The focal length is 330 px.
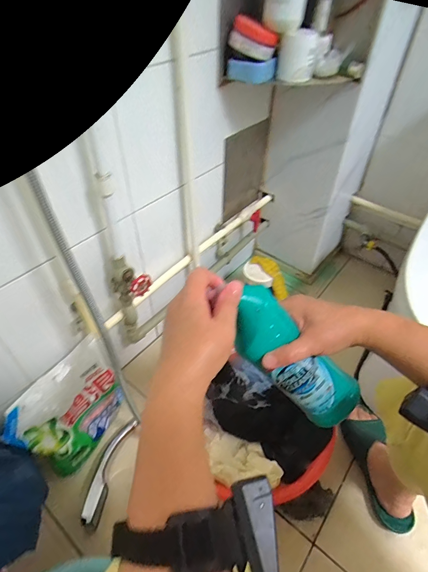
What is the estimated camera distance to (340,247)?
128.5 cm

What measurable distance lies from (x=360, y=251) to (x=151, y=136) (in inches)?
36.11

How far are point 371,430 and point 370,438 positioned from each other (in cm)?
1.9

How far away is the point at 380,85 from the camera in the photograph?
36.39 inches

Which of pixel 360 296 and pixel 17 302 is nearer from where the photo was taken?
pixel 17 302

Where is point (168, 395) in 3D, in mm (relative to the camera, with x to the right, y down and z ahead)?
(-36, 85, 262)

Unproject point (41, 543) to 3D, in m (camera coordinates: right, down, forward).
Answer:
(-0.361, 0.538, 0.700)

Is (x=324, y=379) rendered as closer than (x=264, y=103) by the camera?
Yes

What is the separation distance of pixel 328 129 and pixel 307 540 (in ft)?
3.193

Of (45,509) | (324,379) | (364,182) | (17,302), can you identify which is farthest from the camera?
(364,182)

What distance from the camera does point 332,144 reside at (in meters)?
0.922

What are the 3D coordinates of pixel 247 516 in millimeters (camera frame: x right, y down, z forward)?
(24, 166, 242)

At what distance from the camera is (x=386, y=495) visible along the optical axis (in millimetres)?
710

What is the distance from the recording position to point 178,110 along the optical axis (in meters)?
0.660

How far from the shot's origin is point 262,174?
3.467 ft

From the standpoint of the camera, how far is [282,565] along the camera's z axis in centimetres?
67.7

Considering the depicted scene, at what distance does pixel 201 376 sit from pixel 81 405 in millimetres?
602

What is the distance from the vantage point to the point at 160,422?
25.5cm

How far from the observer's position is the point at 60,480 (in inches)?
30.05

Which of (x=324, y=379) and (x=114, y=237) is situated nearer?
(x=324, y=379)

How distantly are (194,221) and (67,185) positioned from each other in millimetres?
315

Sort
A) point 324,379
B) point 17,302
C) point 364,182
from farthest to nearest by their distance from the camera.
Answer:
point 364,182
point 17,302
point 324,379

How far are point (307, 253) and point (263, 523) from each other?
1.012 m
